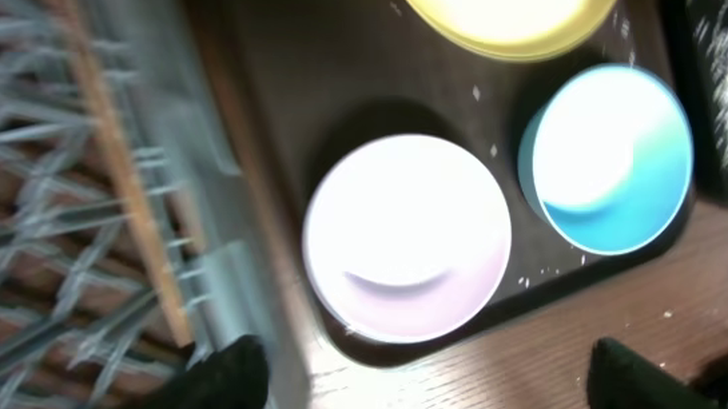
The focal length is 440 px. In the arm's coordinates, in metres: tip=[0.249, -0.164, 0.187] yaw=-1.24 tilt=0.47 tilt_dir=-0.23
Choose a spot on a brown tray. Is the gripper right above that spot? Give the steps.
Brown tray: pixel (355, 75)
Going straight down, the gripper lands at: (343, 242)
Offset right in the picture ≈ 0.008 m
Offset up in the picture ≈ 0.107 m
Picture right, in the arm's axes = (cos(yaw), sin(yaw)) = (cos(-1.24), sin(-1.24)) = (0.325, -0.946)
Picture up, in the arm's axes = (-sin(yaw), cos(yaw)) = (0.946, 0.325)
Move = offset right × picture right + offset up × picture up = 0.008 × (0.325, -0.946) + 0.107 × (0.946, 0.325) = (0.104, 0.027) m
Target = tip + move = (0.249, -0.164) + (0.104, 0.027) = (0.353, -0.137) m
Distance to move = √(0.104² + 0.027²) = 0.107 m
Lined up (within 0.02 m)? 0.107 ≥ 0.02, so no
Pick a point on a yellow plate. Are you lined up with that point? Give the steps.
Yellow plate: pixel (518, 14)
Going straight down, the gripper lands at: (343, 242)
Offset right in the picture ≈ 0.120 m
Offset up in the picture ≈ 0.156 m
Picture right, in the arm's axes = (cos(yaw), sin(yaw)) = (cos(-1.24), sin(-1.24)) = (0.325, -0.946)
Picture up, in the arm's axes = (-sin(yaw), cos(yaw)) = (0.946, 0.325)
Move = offset right × picture right + offset up × picture up = 0.120 × (0.325, -0.946) + 0.156 × (0.946, 0.325) = (0.187, -0.063) m
Target = tip + move = (0.249, -0.164) + (0.187, -0.063) = (0.436, -0.227) m
Distance to move = √(0.187² + (-0.063)²) = 0.197 m
Lined up (within 0.02 m)? 0.197 ≥ 0.02, so no
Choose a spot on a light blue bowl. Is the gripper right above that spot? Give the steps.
Light blue bowl: pixel (613, 100)
Going straight down, the gripper lands at: (343, 242)
Offset right in the picture ≈ 0.183 m
Offset up in the picture ≈ 0.097 m
Picture right, in the arm's axes = (cos(yaw), sin(yaw)) = (cos(-1.24), sin(-1.24)) = (0.325, -0.946)
Picture up, in the arm's axes = (-sin(yaw), cos(yaw)) = (0.946, 0.325)
Move = offset right × picture right + offset up × picture up = 0.183 × (0.325, -0.946) + 0.097 × (0.946, 0.325) = (0.151, -0.142) m
Target = tip + move = (0.249, -0.164) + (0.151, -0.142) = (0.400, -0.306) m
Distance to move = √(0.151² + (-0.142)²) = 0.207 m
Lined up (within 0.02 m)? 0.207 ≥ 0.02, so no
